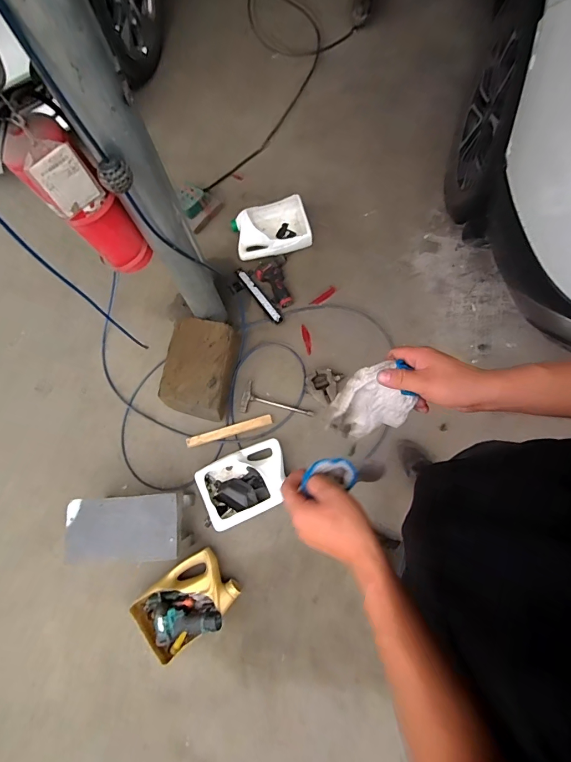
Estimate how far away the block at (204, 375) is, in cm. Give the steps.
Endpoints: (211, 320), (189, 415)
Actual size ~ 34.6 cm
Apparent size = sqrt((211 - 189)**2 + (415 - 320)**2) = 98 px
Focal length ~ 390 px
Distance = focal length * actual size / apparent size = 390 * 34.6 / 98 = 137.7 cm
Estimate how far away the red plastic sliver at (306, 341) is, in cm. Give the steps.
Endpoints: (302, 324), (309, 355)
Actual size ~ 12.1 cm
Apparent size = sqrt((309 - 302)**2 + (355 - 324)**2) = 32 px
Distance = focal length * actual size / apparent size = 390 * 12.1 / 32 = 147.5 cm
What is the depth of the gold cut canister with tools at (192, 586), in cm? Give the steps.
Endpoints: (151, 649), (236, 582)
Actual size ~ 33.4 cm
Apparent size = sqrt((236 - 151)**2 + (649 - 582)**2) = 108 px
Distance = focal length * actual size / apparent size = 390 * 33.4 / 108 = 120.6 cm
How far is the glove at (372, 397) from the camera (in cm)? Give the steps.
Endpoints: (329, 425), (417, 397)
Actual size ~ 12.1 cm
Apparent size = sqrt((417 - 329)**2 + (425 - 397)**2) = 92 px
Distance = focal length * actual size / apparent size = 390 * 12.1 / 92 = 51.3 cm
